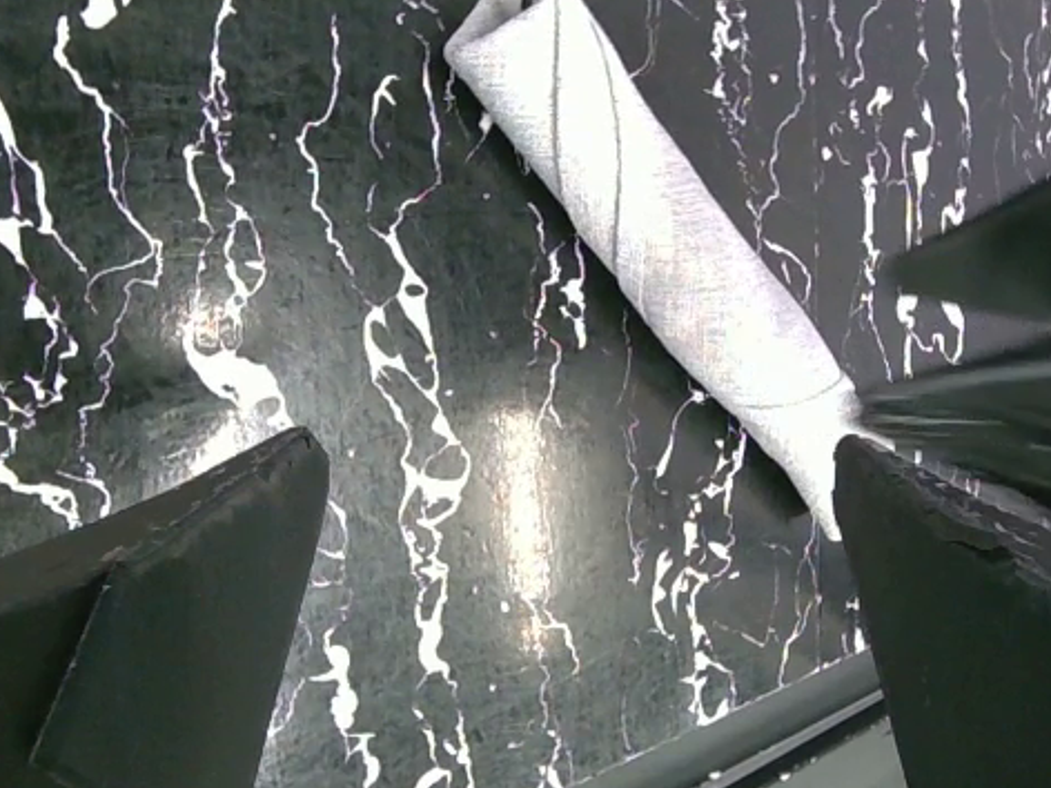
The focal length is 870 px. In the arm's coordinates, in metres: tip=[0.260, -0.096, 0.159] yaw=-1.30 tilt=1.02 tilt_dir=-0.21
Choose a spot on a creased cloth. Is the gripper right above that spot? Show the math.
Creased cloth: pixel (531, 50)
Spot straight below the gripper: (293, 388)
Gap right in the image ≈ 0.062 m
Gap up in the image ≈ 0.108 m
Image right, in the arm's axes = (cos(yaw), sin(yaw)) = (cos(-1.30), sin(-1.30)) = (0.267, -0.964)
Image up, in the arm's axes = (-sin(yaw), cos(yaw)) = (0.964, 0.267)
Move = gap right × image right + gap up × image up = 0.062 × (0.267, -0.964) + 0.108 × (0.964, 0.267) = (0.121, -0.031) m
New position = tip + move = (0.260, -0.096) + (0.121, -0.031) = (0.381, -0.127) m
Length of the move = √(0.121² + (-0.031)²) = 0.125 m
Lined up (within 0.02 m)? 0.125 ≥ 0.02, so no
